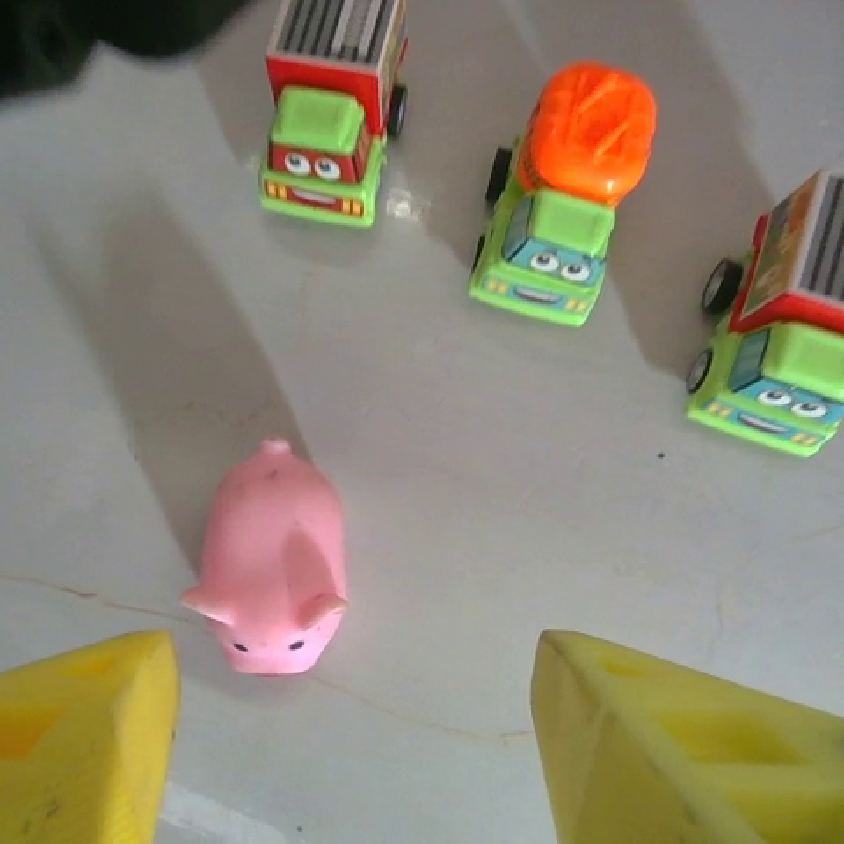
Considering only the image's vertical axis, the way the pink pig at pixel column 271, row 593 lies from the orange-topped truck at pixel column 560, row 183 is down.
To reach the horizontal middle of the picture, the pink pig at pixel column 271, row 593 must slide right.
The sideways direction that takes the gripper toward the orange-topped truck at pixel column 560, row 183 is right.
